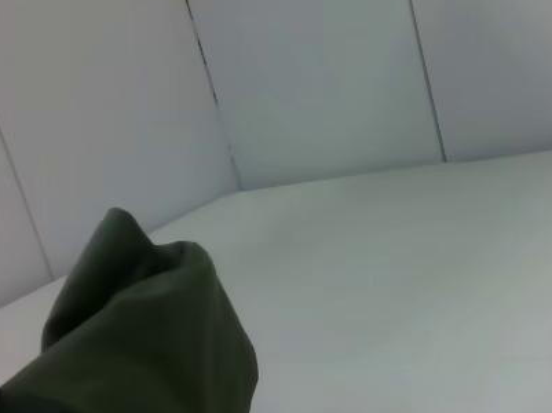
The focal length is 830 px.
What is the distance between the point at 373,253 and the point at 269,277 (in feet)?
0.355

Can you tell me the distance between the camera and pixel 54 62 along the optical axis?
114.1 cm

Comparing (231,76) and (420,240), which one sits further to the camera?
(231,76)

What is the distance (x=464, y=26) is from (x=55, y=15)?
1.765ft

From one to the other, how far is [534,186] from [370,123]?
0.342 meters

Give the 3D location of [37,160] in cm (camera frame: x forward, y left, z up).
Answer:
(112.2, 31.0, 6.0)

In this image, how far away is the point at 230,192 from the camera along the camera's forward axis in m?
1.390

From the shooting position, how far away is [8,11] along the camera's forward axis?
3.581 feet

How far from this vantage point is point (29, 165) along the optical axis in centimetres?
111.3

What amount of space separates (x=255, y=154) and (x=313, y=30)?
0.244m

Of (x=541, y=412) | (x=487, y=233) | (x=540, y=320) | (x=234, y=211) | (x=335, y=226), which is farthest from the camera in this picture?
(x=234, y=211)

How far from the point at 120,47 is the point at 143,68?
0.049 metres

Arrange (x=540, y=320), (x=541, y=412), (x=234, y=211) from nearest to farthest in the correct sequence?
(x=541, y=412) < (x=540, y=320) < (x=234, y=211)

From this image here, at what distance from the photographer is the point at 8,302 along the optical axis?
1087 millimetres

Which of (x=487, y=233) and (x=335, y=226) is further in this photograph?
(x=335, y=226)

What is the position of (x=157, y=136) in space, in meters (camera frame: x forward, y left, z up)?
(1.275, 0.177, 0.105)

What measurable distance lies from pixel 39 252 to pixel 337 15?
511mm

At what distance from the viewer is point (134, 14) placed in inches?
48.91

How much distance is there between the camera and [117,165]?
121.9cm

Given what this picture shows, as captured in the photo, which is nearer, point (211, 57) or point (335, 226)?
point (335, 226)

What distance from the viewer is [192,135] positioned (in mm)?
1327

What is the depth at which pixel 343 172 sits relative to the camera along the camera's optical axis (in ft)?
4.109

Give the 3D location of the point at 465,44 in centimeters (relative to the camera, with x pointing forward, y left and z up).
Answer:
(105.9, -24.3, 20.7)
